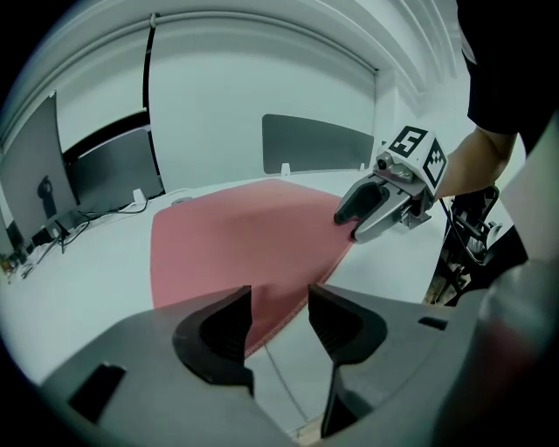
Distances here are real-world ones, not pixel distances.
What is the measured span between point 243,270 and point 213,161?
719 mm

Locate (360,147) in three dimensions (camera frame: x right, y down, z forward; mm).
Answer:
(500, -479, 695)

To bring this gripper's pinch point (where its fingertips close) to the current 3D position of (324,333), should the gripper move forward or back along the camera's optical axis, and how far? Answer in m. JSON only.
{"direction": "back", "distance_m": 0.040}

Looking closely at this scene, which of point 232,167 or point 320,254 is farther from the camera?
point 232,167

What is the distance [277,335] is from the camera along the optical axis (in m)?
0.108

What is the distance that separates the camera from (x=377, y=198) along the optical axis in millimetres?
205

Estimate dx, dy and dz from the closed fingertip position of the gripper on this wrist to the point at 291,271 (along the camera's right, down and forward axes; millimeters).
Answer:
(3, 0, 29)

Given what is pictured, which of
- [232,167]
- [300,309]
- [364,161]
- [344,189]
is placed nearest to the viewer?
[300,309]

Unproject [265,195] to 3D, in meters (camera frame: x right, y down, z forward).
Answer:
(-0.038, -0.069, 0.325)

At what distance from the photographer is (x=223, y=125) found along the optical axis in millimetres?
572

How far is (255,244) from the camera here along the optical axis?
0.163 metres

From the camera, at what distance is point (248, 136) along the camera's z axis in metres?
0.656

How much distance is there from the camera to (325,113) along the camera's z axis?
0.761 m

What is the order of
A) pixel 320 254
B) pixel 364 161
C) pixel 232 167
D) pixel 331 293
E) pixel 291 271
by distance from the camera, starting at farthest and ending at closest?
pixel 364 161, pixel 232 167, pixel 320 254, pixel 291 271, pixel 331 293

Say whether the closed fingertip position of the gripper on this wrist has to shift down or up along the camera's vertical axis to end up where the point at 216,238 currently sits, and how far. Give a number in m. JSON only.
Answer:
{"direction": "up", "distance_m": 0.031}

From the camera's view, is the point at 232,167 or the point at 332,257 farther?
the point at 232,167

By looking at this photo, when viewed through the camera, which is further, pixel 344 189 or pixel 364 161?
pixel 364 161

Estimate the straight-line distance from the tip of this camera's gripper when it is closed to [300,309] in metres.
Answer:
0.032

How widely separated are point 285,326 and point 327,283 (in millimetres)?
69

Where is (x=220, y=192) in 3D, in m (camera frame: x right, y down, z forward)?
(-0.173, -0.087, 0.353)

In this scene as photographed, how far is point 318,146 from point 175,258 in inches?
26.88

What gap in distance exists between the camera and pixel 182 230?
18.3 cm

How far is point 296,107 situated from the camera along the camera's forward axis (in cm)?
67.1

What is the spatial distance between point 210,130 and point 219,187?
1.268 feet

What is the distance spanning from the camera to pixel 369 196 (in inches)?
8.34

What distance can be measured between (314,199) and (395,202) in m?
0.202

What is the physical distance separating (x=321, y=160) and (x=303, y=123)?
20.9 centimetres
